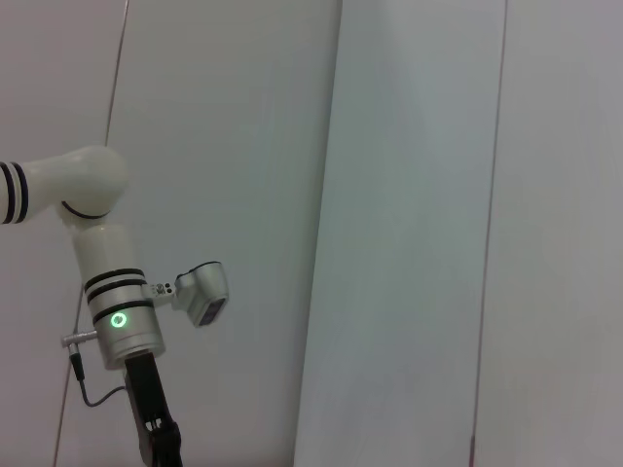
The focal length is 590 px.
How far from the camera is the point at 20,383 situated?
86.6 cm

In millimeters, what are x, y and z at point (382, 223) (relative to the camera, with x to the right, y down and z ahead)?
(92, -17, 848)

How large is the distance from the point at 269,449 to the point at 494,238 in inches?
23.93

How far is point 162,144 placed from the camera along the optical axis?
942 millimetres

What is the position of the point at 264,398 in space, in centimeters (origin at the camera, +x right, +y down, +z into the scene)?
(-9.5, 28.8, 104.0)

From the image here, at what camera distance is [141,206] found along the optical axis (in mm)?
928

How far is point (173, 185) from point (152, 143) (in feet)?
0.239

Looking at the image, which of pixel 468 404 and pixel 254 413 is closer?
pixel 468 404

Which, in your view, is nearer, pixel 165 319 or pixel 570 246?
pixel 570 246

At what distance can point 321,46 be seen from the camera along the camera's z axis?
1.089 meters

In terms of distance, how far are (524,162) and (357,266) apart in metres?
0.313

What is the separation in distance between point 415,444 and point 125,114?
63.8 cm

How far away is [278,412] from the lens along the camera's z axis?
3.454 ft

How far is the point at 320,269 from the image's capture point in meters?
0.957

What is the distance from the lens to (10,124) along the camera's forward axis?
32.96 inches

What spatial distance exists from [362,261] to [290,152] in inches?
11.20

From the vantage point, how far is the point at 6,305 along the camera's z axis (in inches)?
33.40

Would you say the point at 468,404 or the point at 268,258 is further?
the point at 268,258

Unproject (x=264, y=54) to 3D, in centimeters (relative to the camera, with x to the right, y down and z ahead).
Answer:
(-9.4, -31.3, 102.9)

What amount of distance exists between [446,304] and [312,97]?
0.519 metres

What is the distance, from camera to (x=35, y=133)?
2.798 feet
